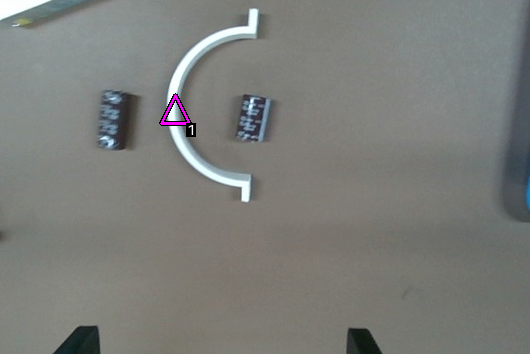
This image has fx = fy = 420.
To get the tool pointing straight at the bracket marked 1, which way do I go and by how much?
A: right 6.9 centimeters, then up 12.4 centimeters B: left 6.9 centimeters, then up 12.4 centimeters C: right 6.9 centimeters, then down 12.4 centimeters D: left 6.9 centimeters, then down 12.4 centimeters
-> B
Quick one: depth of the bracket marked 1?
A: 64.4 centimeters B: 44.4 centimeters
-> B
